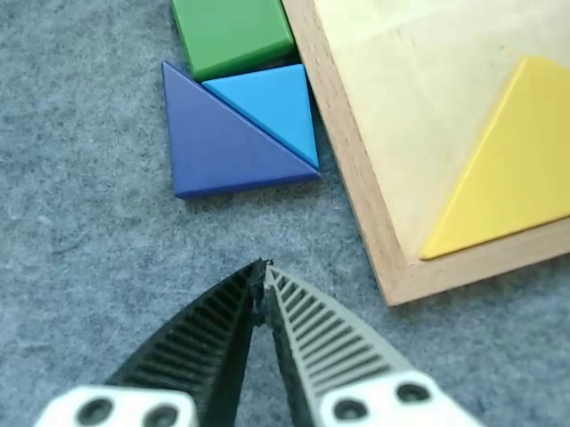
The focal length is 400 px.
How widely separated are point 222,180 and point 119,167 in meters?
0.04

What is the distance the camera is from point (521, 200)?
11.6cm

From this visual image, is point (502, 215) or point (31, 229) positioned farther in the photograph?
point (31, 229)

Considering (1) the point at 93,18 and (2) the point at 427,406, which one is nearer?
(2) the point at 427,406

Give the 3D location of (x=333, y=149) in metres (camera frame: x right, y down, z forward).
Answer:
(0.015, -0.021, 0.128)

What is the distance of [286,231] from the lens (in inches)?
5.23

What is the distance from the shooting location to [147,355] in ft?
0.28

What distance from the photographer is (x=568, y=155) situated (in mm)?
115

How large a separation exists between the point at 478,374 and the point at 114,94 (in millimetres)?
152

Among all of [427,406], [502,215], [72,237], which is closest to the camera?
[427,406]

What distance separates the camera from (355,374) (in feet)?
0.26

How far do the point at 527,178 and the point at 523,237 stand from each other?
0.67 inches

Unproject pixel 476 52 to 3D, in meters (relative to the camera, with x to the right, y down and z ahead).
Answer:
(0.060, -0.051, 0.127)

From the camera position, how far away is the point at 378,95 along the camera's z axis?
12.9cm

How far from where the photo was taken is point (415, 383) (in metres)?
0.07

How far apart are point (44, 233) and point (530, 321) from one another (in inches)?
6.41

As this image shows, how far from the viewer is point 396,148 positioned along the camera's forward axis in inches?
5.03

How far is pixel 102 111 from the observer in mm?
144

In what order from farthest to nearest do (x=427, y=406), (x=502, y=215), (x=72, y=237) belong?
(x=72, y=237) → (x=502, y=215) → (x=427, y=406)

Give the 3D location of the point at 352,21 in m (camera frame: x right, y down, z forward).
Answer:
(0.022, -0.063, 0.131)

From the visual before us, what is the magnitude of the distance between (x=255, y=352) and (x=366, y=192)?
0.06m

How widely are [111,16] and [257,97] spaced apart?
0.217 ft

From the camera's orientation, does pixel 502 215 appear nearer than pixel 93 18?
Yes
